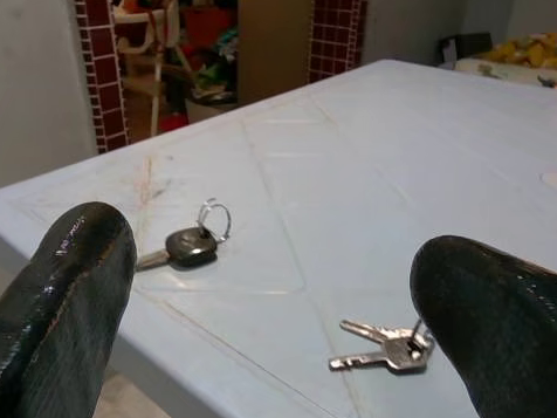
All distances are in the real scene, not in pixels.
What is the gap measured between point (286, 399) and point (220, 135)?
1.226ft

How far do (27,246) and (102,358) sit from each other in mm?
293

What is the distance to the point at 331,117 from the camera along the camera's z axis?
0.623 meters

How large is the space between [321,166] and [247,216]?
12.2 centimetres

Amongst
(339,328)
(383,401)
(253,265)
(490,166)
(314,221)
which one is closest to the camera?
(383,401)

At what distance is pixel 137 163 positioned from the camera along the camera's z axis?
473 mm

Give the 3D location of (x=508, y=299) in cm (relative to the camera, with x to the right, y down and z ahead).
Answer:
(3.7, 1.4, 7.8)

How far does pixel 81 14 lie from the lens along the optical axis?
80.5 centimetres

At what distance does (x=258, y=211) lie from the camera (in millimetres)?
391

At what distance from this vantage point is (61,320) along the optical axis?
65 mm

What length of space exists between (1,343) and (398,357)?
0.224m

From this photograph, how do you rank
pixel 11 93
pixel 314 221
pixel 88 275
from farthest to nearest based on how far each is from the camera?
pixel 11 93 → pixel 314 221 → pixel 88 275

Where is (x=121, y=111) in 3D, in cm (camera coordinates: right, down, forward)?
(-30.5, -18.9, 90.3)

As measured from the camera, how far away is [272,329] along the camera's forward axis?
271 mm

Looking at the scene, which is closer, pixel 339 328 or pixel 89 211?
pixel 89 211

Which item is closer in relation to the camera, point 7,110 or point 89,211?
point 89,211

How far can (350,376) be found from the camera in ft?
0.796

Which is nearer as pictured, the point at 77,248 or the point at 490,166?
the point at 77,248

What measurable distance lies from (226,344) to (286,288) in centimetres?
6.1

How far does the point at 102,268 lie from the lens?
0.268ft

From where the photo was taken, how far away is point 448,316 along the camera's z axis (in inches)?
3.75

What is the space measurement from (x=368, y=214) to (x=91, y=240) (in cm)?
32.8

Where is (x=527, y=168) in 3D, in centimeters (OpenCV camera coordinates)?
(24.6, -4.1, 48.6)
